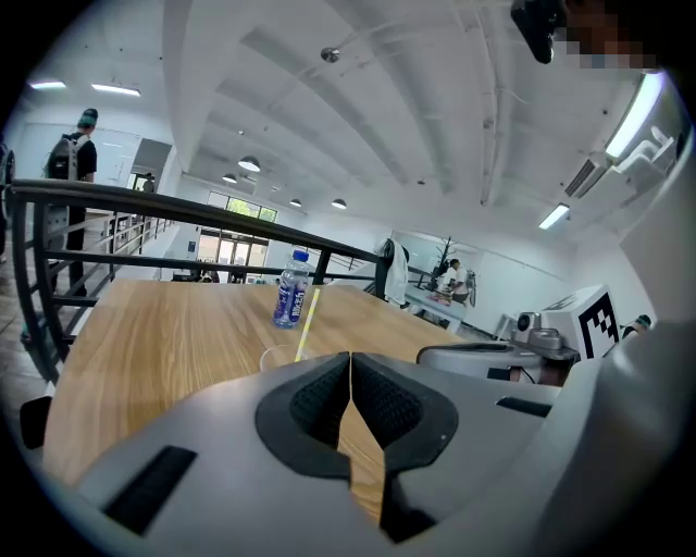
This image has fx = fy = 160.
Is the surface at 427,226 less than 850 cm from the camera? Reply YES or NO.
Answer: YES
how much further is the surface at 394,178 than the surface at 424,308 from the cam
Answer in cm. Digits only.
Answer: 335
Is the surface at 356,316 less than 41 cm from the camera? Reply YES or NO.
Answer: NO
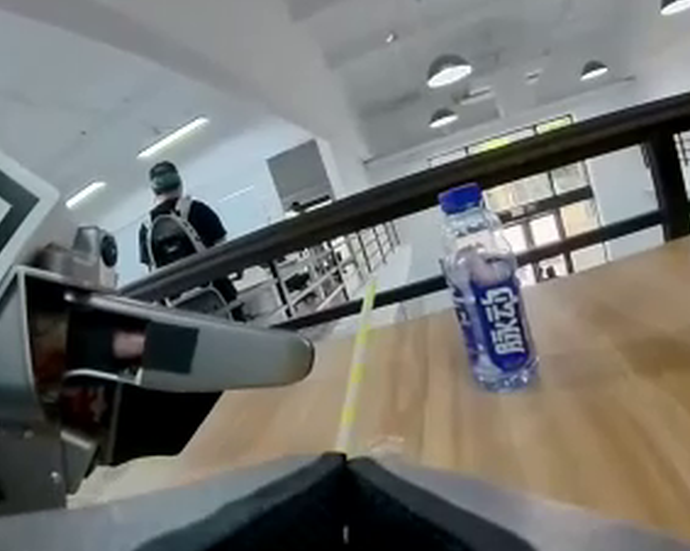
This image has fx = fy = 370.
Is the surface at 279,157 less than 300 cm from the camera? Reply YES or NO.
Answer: NO
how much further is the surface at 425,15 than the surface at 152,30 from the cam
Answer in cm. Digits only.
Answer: 292
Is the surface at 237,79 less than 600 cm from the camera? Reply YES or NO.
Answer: YES
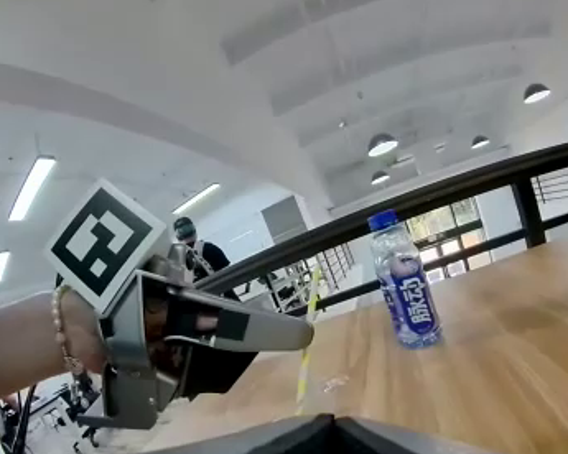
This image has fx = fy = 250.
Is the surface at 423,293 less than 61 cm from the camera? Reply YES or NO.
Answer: YES
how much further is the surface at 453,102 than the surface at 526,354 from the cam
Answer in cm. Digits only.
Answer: 486
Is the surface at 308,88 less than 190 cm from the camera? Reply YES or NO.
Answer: NO
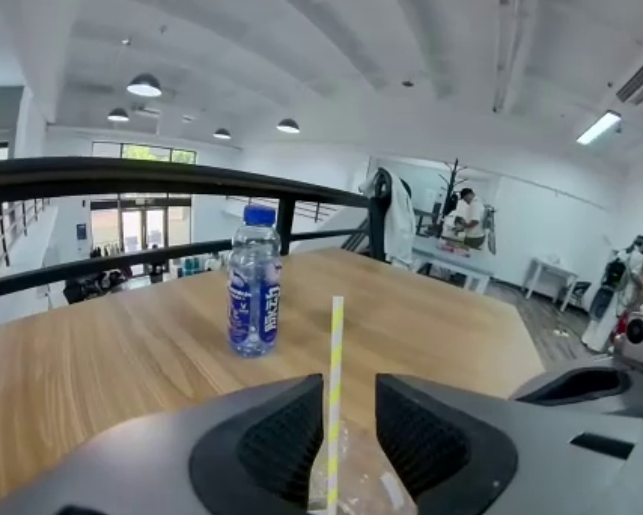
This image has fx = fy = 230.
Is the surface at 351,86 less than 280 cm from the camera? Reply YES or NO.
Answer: NO
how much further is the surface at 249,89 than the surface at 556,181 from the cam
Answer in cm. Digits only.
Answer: 200
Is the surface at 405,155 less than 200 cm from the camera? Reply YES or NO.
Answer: NO
